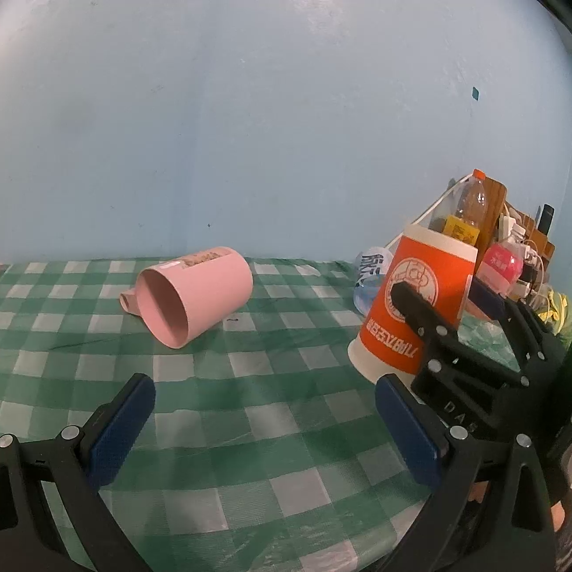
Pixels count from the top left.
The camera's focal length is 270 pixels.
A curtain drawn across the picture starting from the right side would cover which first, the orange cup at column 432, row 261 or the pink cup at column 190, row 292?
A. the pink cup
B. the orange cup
B. the orange cup
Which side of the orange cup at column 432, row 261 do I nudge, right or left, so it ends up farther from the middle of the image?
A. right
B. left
B. left
